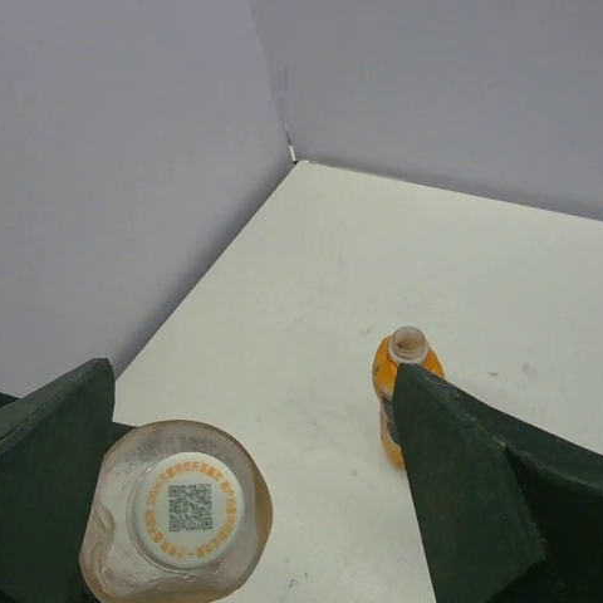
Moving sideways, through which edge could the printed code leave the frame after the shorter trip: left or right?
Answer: left
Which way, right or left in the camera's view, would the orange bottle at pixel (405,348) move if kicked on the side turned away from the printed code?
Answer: left
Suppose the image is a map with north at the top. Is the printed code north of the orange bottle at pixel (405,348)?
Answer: no
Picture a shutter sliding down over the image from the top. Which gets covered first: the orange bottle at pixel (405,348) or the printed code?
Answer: the orange bottle
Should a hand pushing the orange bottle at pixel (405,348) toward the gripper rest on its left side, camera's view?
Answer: no
